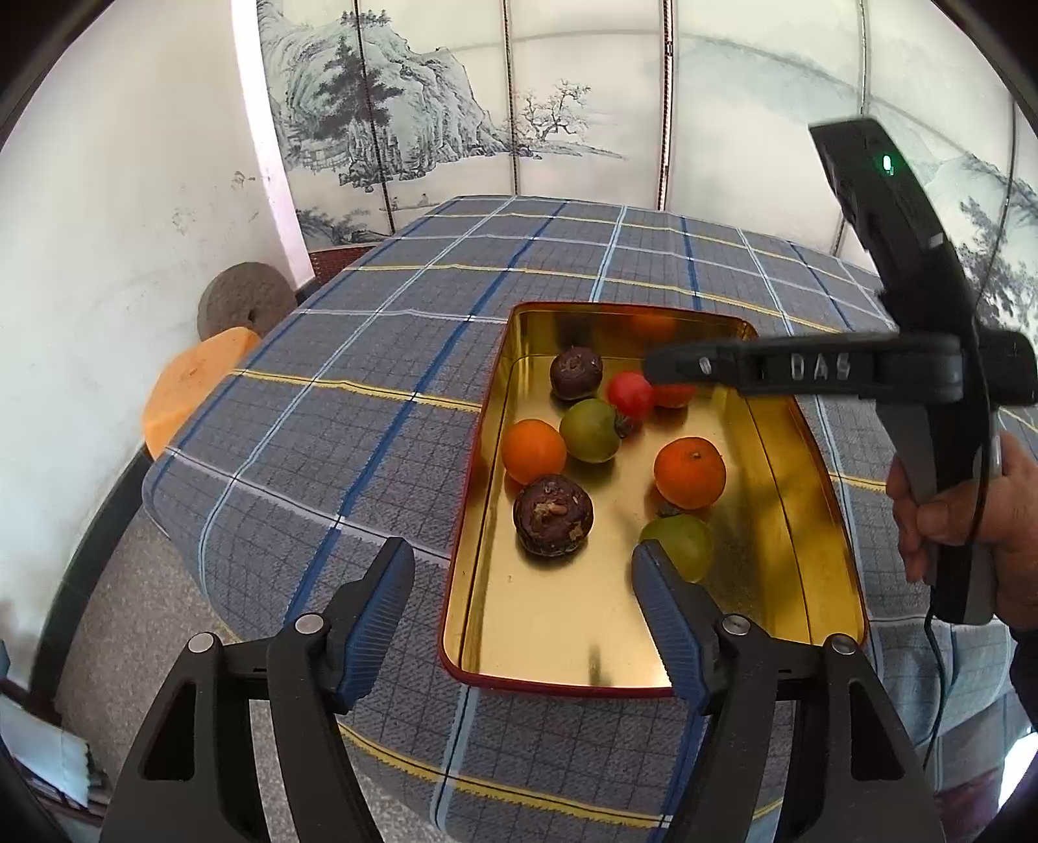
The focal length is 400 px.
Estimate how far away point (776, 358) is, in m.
0.11
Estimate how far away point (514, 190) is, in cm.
110.7
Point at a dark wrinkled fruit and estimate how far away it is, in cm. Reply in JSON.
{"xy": [553, 513], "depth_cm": 18.4}
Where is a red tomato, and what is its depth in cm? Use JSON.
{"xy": [628, 393], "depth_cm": 24.1}
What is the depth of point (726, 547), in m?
0.19
